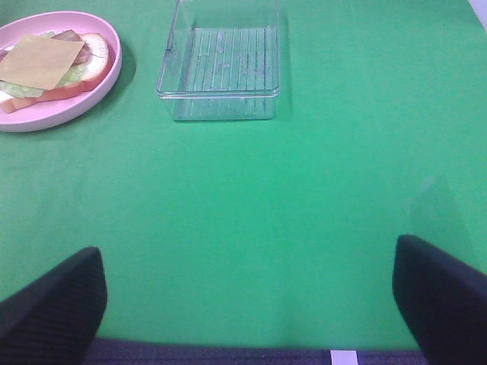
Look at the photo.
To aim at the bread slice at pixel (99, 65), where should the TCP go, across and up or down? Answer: 16.9 centimeters left, 2.3 centimeters up
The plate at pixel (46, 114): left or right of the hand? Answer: left
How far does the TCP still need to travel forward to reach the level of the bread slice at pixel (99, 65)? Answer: 38.9 centimeters
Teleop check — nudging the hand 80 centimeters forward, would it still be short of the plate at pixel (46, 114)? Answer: no
